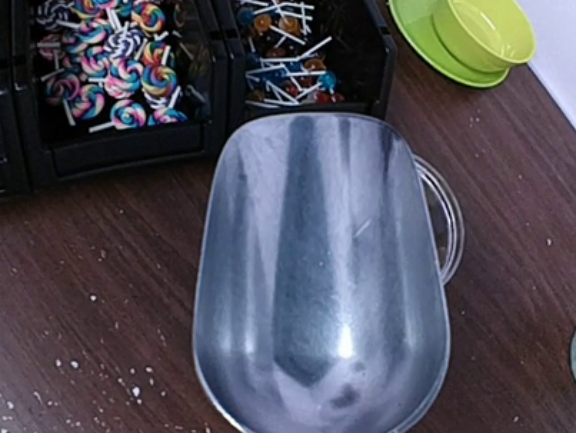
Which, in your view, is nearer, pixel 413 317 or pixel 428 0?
pixel 413 317

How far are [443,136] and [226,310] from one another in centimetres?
34.5

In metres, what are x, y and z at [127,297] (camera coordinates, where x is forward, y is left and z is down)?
(0.283, 0.098, 0.049)

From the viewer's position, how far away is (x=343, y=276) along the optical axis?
12.3 centimetres

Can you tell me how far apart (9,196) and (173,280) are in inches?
4.48

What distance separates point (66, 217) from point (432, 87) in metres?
0.33

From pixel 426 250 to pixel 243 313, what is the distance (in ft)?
0.16

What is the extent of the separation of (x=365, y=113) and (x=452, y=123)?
0.12 metres

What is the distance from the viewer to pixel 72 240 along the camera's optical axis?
281 mm

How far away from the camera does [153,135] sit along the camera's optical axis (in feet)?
0.91

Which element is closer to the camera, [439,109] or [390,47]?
[390,47]

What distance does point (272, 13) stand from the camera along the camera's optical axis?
0.37 metres

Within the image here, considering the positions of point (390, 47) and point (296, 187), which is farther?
point (390, 47)

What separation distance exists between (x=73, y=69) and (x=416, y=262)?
277 mm

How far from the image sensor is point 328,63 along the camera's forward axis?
0.37 m

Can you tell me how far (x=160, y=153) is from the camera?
0.933ft

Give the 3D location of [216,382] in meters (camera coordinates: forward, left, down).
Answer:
(0.104, 0.016, 0.037)

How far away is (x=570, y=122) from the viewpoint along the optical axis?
49.4 cm

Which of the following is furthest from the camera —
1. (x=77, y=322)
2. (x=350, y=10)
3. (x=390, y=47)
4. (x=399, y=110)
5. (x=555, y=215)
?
(x=555, y=215)

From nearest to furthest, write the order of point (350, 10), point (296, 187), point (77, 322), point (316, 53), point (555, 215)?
point (296, 187)
point (77, 322)
point (350, 10)
point (316, 53)
point (555, 215)

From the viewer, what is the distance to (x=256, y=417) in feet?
0.33

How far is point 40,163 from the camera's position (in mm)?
248

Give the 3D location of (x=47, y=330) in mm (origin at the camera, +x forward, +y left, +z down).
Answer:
(261, 144, 67)
